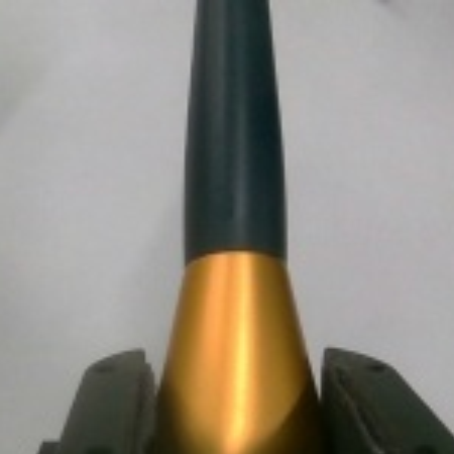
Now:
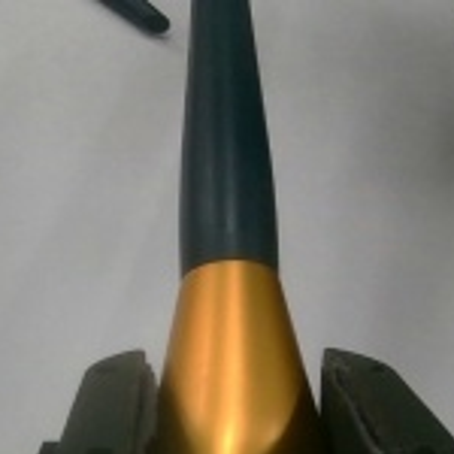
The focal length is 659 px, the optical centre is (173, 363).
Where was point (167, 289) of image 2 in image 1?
[397, 257]
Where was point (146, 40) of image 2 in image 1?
out of view
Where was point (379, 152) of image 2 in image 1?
out of view
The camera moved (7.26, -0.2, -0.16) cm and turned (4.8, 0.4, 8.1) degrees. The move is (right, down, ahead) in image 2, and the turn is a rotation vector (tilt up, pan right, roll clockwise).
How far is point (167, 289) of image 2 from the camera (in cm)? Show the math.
Match in image 1: (397, 257)
Lens distortion: small
Corrected for the turn = (397, 257) rotated by (-4.8, -0.4, -8.1) degrees = (376, 283)
Parallax in x = 376 - 167 = 209 px
Pixels from centre = 376 - 173 = 203 px
Depth = (focal length × move right - pixels from centre × move ahead) / parallax = (659 × 7.26 - 203 × (-0.16)) / 209 = (4784.34 - (-32.48)) / 209 = 4816.82 / 209 = 23.0 cm
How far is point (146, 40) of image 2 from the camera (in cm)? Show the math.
Match in image 1: out of view, so can't triangulate
Depth ≈ 30.1 cm
